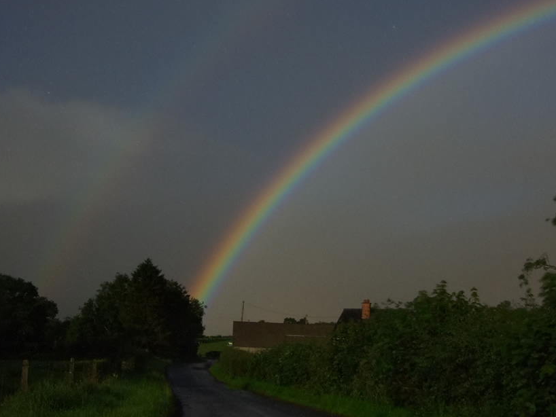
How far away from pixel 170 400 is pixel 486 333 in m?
11.6

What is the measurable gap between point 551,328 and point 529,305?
130cm

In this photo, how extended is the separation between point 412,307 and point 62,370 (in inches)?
745

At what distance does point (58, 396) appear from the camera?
1565 centimetres

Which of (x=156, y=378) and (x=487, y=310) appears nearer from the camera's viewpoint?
(x=487, y=310)

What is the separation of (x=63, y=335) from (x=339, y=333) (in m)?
27.8

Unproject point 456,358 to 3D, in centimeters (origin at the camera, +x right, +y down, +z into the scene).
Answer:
(396, 333, 1556)

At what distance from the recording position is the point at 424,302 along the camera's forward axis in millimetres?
18831

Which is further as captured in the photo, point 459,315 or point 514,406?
point 459,315

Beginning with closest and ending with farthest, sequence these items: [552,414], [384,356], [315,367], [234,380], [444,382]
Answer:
1. [552,414]
2. [444,382]
3. [384,356]
4. [315,367]
5. [234,380]

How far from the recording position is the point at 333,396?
81.1ft

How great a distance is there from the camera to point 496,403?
43.1 ft

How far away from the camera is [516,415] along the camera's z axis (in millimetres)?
12487

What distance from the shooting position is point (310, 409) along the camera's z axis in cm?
2369

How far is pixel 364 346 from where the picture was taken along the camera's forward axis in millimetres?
23843

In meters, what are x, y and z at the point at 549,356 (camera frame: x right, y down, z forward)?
(4.55, 2.48, 11.76)

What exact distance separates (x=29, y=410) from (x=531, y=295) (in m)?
10.1

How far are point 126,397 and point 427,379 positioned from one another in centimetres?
891

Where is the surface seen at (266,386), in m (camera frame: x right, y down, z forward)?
(-0.58, 9.24, 36.25)

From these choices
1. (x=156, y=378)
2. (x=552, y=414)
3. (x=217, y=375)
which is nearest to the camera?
(x=552, y=414)

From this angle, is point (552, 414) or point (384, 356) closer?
point (552, 414)

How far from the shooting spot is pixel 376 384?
2109cm

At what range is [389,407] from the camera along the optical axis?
18.9 m
